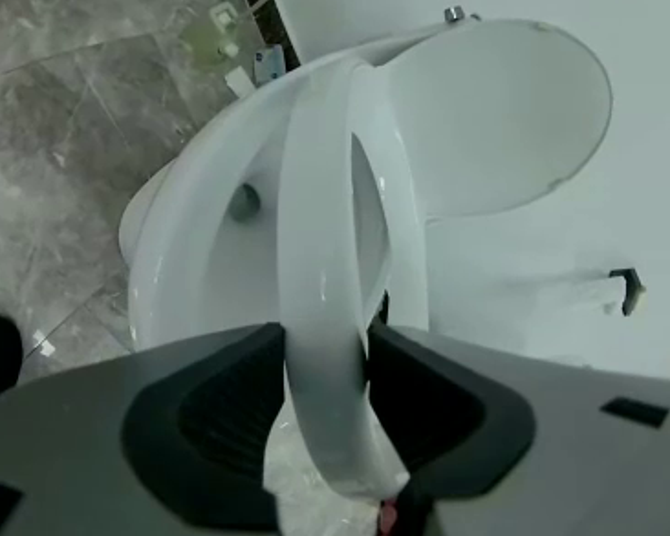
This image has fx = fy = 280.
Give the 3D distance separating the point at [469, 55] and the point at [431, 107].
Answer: 4.2 inches.
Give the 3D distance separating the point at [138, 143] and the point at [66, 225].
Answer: 8.3 inches.
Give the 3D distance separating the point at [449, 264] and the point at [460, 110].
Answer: 29.8 inches.
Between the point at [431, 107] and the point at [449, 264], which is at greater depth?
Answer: The point at [449, 264].
